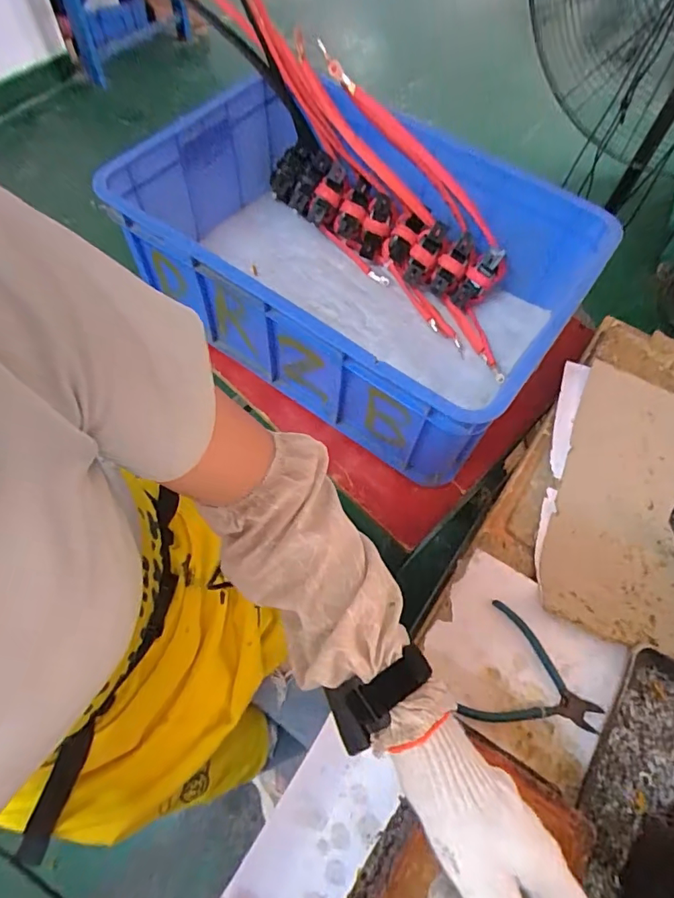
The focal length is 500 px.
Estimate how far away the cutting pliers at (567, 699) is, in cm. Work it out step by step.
Edge pixels: (493, 600), (597, 734)
Physical span parallel to the image plane ≈ 17.5 cm
Span in pixels = sqrt((597 - 493)^2 + (734 - 600)^2) = 170 px
Distance from the camera = focal length * physical span / span in pixels = 500 * 17.5 / 170 = 51.5 cm
